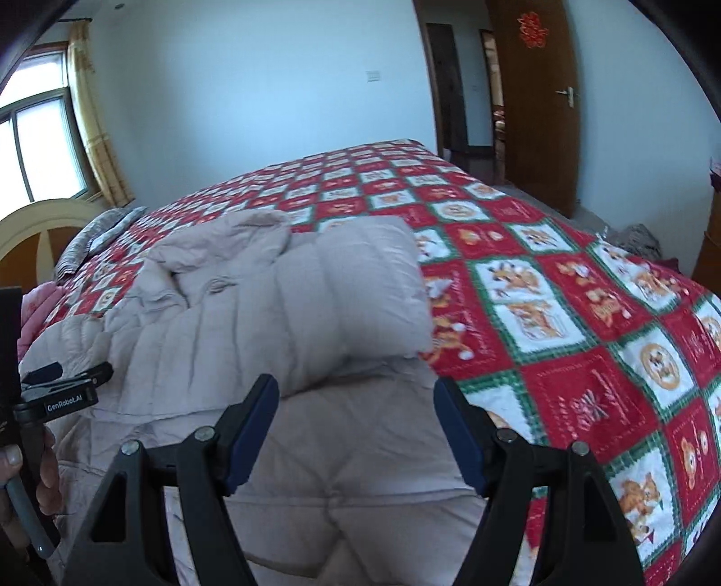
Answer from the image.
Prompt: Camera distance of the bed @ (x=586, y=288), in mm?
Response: 214

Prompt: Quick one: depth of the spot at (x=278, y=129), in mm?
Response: 1683

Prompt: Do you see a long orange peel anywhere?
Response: No

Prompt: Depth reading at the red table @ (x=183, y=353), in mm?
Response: Not found

